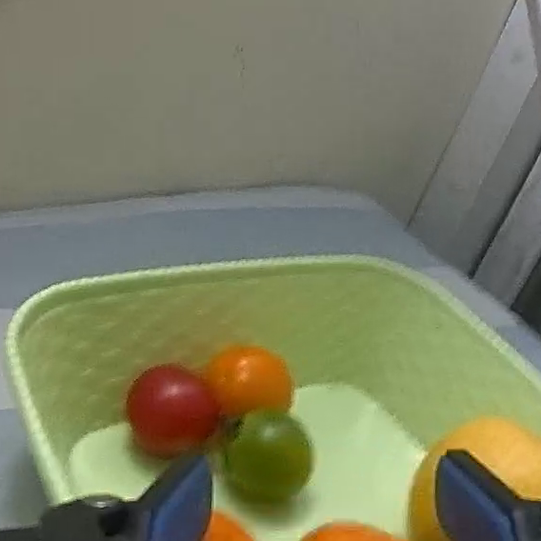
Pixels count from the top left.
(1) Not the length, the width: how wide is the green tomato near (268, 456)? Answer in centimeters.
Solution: Approx. 2.9 centimeters.
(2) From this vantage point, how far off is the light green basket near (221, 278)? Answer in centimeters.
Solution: Approx. 24.1 centimeters.
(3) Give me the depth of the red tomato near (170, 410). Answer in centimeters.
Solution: Approx. 21.5 centimeters.
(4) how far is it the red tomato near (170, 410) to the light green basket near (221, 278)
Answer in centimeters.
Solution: Approx. 5.0 centimeters.
